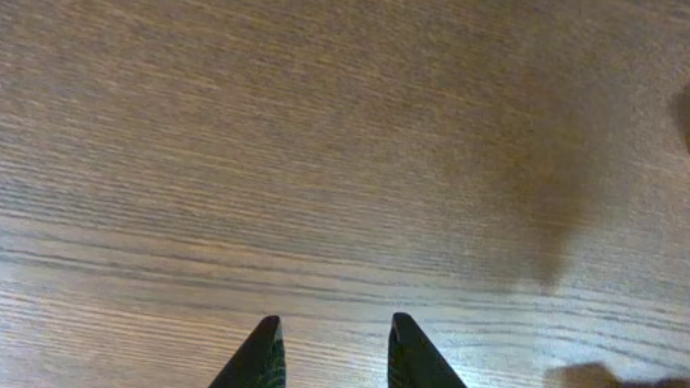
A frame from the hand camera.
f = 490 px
### Which is farther from the spot the photo was taken from, pixel (50, 95) or pixel (566, 166)?
Pixel (566, 166)

### how far away is pixel (363, 121) from the camera in this shot
8.1 inches

### Pixel (600, 372) or pixel (231, 218), farther from camera?
Pixel (600, 372)

### How far into the scene is pixel (515, 55), counting from the camera?
8.2 inches

### Depth reading at pixel (672, 100)?
8.9 inches

### Based on this photo, what's the distance between pixel (566, 166) and pixel (672, 100)?
2.3 inches

